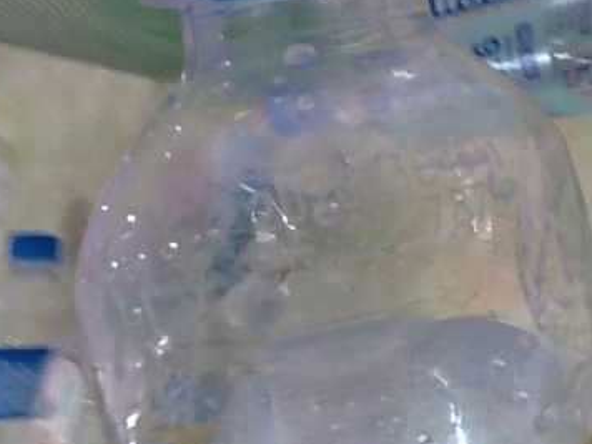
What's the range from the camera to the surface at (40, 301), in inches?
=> 19.2 inches.
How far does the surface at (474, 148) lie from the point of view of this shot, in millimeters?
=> 62 millimeters.
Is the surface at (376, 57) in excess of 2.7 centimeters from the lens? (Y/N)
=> Y.
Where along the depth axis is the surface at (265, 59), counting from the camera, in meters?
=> 0.065 meters.
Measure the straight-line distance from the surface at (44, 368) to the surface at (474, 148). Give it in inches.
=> 15.4 inches.
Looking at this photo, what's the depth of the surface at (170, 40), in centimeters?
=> 29.7 centimeters.
